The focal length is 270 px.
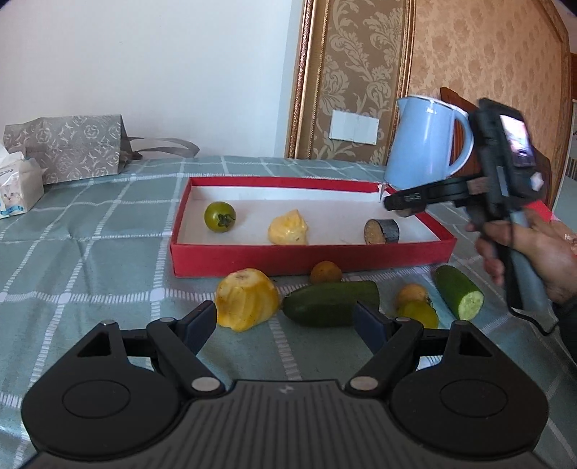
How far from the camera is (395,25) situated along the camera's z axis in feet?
2.048

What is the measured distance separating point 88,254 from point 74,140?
312 mm

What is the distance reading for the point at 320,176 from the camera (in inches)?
22.21

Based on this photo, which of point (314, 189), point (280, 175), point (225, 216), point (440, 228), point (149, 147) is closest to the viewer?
point (225, 216)

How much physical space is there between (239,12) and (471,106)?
3.312 ft

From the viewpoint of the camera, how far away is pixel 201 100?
676 mm

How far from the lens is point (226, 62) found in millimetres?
640

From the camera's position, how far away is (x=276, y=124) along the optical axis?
0.781 m

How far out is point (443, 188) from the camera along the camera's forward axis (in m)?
0.221

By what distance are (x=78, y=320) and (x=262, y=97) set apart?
758 mm

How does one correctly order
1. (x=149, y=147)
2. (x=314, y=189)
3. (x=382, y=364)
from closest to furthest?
1. (x=382, y=364)
2. (x=314, y=189)
3. (x=149, y=147)

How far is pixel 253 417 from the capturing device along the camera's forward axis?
49 millimetres

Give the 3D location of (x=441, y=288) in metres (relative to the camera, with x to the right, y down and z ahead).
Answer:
(0.155, 0.047, 0.233)

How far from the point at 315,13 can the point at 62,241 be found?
2.554ft

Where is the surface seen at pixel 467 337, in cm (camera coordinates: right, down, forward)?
(6.7, 3.6, 7.8)

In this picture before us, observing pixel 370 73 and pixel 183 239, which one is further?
pixel 370 73

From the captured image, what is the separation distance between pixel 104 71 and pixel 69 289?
2.326 ft

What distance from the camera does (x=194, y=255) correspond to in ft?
0.683

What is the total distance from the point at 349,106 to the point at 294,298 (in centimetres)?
72.9

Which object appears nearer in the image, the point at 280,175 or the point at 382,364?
the point at 382,364

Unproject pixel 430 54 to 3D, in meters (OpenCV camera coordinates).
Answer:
(0.566, -0.726, 0.754)

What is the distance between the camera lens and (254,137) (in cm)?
78.1

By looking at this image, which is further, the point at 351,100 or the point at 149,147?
the point at 351,100
